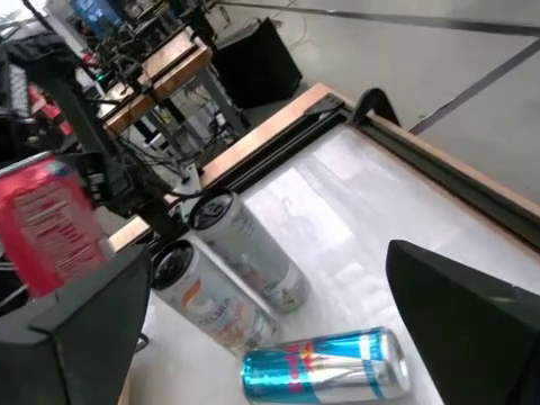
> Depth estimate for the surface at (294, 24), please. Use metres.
The camera is 4.057 m from the surface at (294, 24).
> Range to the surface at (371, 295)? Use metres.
It's roughly 0.379 m from the lens.
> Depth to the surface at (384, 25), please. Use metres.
2.960 m, roughly.
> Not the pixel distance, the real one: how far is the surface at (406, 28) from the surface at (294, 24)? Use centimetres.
roughly 170.0 cm
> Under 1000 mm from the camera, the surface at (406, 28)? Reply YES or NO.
NO.
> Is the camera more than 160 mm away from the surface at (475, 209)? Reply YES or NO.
YES.
